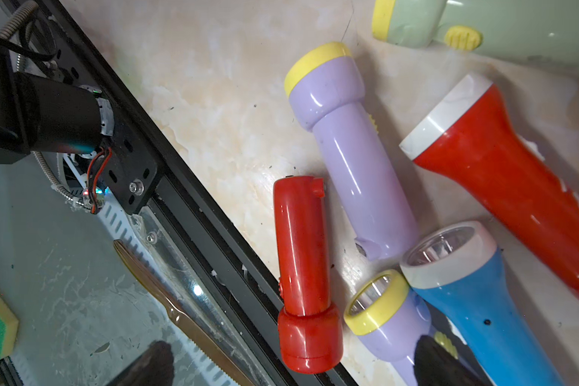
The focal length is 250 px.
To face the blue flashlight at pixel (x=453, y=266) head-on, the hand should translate 3.0 inches right and 0.4 inches up.
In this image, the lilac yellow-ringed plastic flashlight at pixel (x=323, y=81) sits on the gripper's right.
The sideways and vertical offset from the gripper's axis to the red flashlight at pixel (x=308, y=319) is 0.4 inches right and 1.9 inches down.
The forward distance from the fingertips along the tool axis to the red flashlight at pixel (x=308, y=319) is 2.2 inches.
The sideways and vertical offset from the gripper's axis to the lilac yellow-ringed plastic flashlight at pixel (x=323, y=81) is 0.6 inches right and 3.4 inches up.
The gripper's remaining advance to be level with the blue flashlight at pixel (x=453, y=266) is 1.4 inches.
